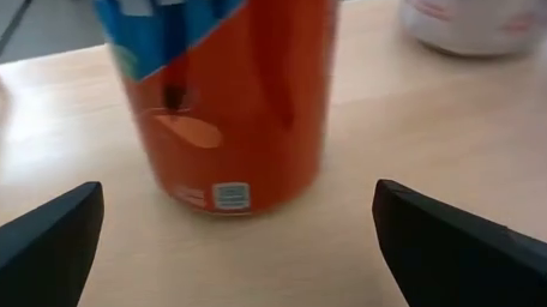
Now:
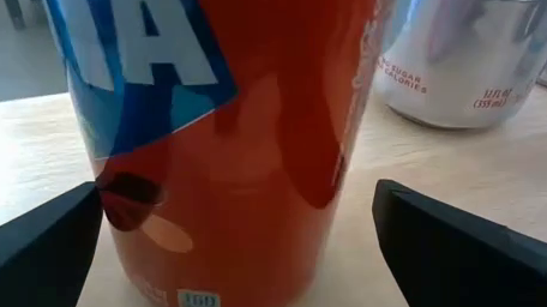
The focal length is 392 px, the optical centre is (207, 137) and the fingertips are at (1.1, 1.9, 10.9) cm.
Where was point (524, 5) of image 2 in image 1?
out of view
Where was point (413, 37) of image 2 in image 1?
out of view
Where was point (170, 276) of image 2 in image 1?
[203, 175]
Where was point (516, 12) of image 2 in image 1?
out of view
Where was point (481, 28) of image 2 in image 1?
out of view
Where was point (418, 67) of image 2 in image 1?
out of view
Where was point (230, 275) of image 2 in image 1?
[254, 168]
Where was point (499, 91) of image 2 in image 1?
[524, 16]
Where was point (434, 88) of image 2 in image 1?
[458, 17]
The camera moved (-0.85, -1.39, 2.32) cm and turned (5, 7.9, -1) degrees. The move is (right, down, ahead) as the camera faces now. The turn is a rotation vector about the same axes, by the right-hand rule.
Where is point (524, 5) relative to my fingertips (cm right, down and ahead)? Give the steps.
In image 1: out of view, so can't triangulate
Depth by eye ≈ 12.8 cm
Right of the camera ≈ 10.5 cm
Down from the camera ≈ -4.4 cm
Offset = (right, down, depth) - fingertips = (10.5, -4.4, 12.8) - (1.1, 1.9, 10.9) = (9.4, -6.3, 1.9) cm
Is that point where the fingertips would close? no
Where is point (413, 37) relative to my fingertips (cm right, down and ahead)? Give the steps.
In image 1: out of view, so can't triangulate
Depth by eye ≈ 15.2 cm
Right of the camera = (x - centre x) × depth / focal length = (413 - 207) × 15.2 / 392 = 8.0 cm
Down from the camera = (y - centre y) × depth / focal length = (37 - 137) × 15.2 / 392 = -3.9 cm
Offset = (right, down, depth) - fingertips = (8.0, -3.9, 15.2) - (1.1, 1.9, 10.9) = (6.9, -5.8, 4.3) cm
Is that point where the fingertips would close? no
